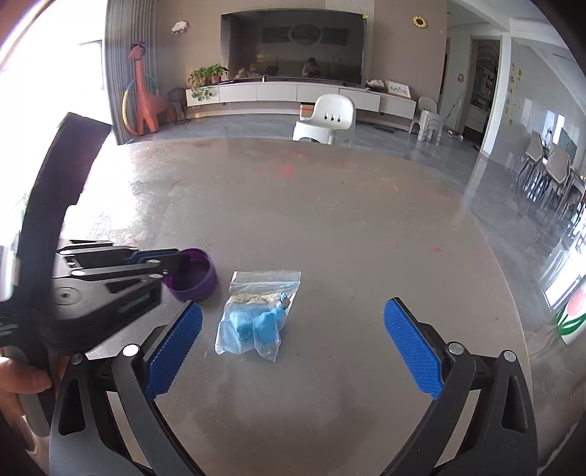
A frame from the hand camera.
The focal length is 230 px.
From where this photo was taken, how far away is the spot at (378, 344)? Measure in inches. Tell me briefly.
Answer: Close to 6.2 in.
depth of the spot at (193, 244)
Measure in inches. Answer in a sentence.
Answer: It's 9.1 in away.
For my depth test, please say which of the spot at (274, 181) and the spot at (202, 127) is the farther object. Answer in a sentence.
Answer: That's the spot at (202, 127).
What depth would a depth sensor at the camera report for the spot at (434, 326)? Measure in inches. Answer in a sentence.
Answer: It's 6.5 in away.
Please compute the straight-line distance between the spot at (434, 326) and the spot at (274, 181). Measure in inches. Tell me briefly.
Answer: Looks like 11.3 in.
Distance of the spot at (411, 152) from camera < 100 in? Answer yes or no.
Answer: Yes
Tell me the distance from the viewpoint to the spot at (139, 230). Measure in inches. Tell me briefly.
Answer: Close to 9.7 in.
